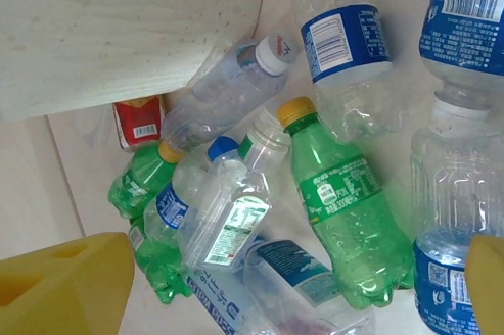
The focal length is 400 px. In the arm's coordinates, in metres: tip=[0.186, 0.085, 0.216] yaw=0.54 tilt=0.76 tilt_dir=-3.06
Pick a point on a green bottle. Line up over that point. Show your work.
Green bottle: at (342, 207)
Going straight down, the gripper lands at: (499, 135)
Error right in the image ≈ -0.090 m
Error up in the image ≈ -0.060 m
Image right, in the arm's axes = (cos(yaw), sin(yaw)) = (cos(0.54), sin(0.54)) = (0.858, 0.514)
Image up, in the arm's axes = (-sin(yaw), cos(yaw)) = (-0.514, 0.858)
Move = error right × image right + error up × image up = -0.090 × (0.858, 0.514) + (-0.060) × (-0.514, 0.858) = (-0.046, -0.098) m
Target = tip + move = (0.186, 0.085) + (-0.046, -0.098) = (0.140, -0.013) m
Length of the move = √((-0.046)² + (-0.098)²) = 0.108 m
Already lined up (within 0.02 m)? 0.108 ≥ 0.02, so no
